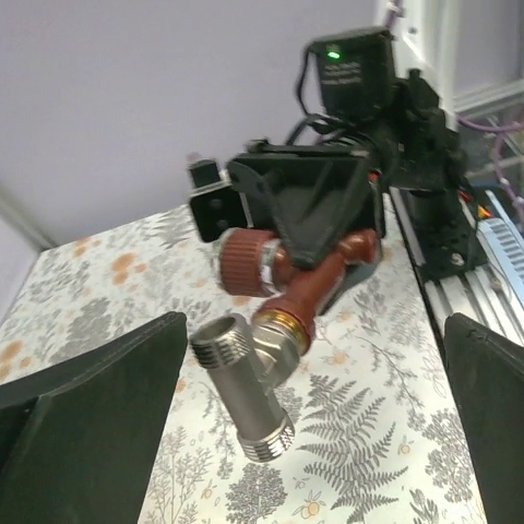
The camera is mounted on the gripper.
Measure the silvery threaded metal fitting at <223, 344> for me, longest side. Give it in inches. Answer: Roughly 2.1 in
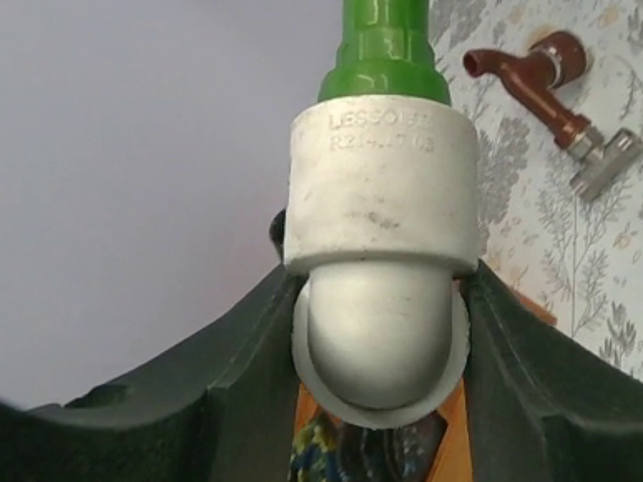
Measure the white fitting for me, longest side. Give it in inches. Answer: Roughly 2.4 in
